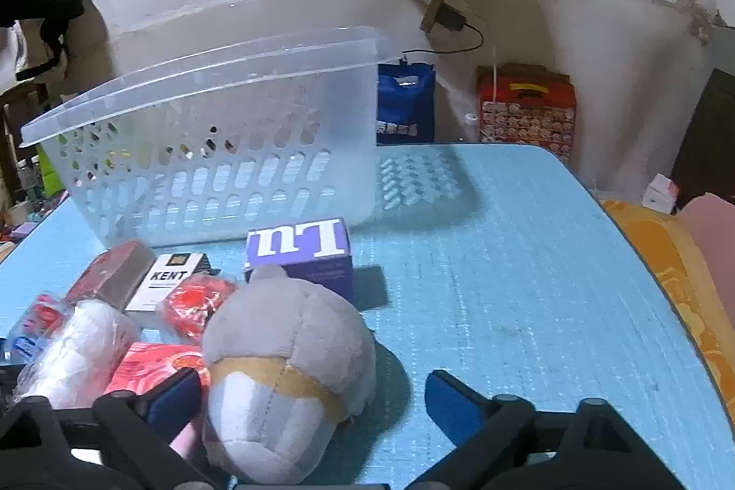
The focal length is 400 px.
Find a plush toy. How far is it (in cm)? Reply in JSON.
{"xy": [287, 352], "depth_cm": 13.2}
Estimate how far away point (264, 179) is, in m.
0.256
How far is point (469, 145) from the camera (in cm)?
37.6
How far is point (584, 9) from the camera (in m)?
0.655
